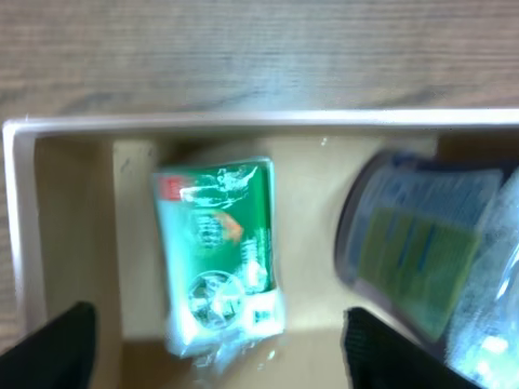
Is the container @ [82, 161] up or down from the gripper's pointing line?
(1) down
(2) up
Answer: (2) up
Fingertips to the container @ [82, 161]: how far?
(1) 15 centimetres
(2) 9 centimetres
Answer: (2) 9 centimetres
